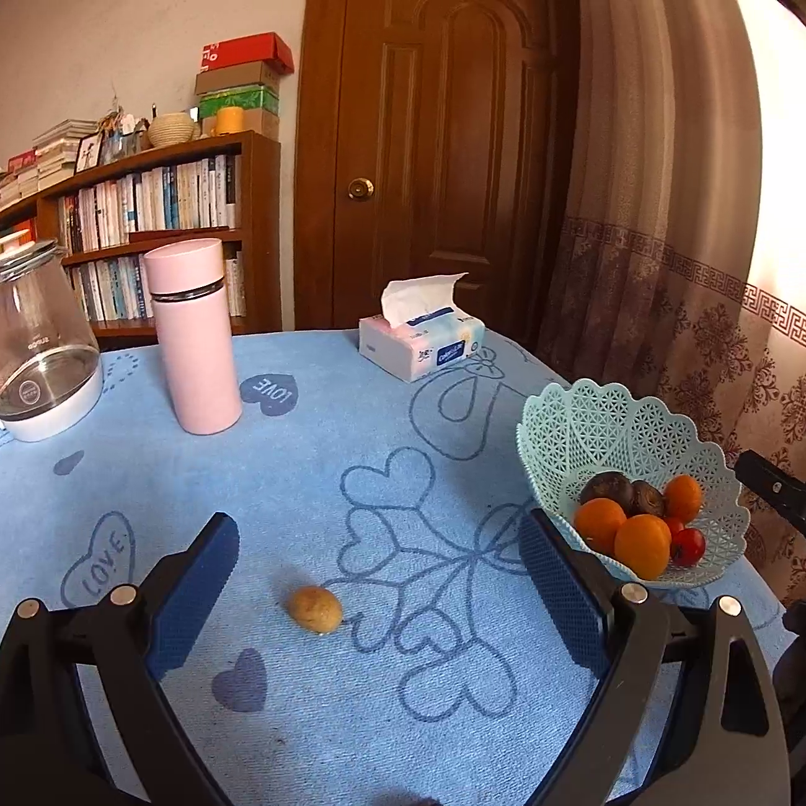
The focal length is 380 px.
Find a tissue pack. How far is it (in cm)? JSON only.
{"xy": [421, 334], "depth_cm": 40.0}
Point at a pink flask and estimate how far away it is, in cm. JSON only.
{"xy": [183, 273], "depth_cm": 23.8}
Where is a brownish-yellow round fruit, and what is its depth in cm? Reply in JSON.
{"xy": [314, 608], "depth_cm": 17.4}
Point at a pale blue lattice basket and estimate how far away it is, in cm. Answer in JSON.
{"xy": [586, 429], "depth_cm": 31.5}
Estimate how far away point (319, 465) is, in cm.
29.1
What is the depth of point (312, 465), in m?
0.291
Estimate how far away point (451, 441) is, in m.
0.324
